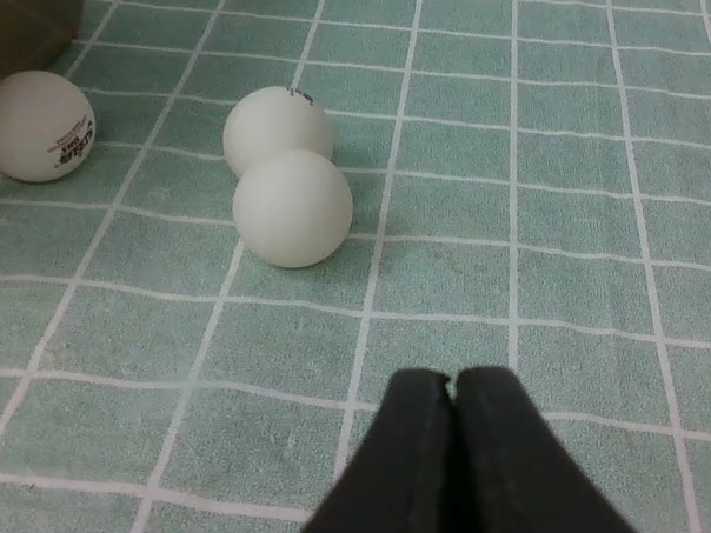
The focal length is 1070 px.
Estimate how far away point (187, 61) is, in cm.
47.9
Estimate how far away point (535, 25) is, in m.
0.522
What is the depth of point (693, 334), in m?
0.346
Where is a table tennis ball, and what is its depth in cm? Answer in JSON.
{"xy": [37, 121], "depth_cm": 38.0}
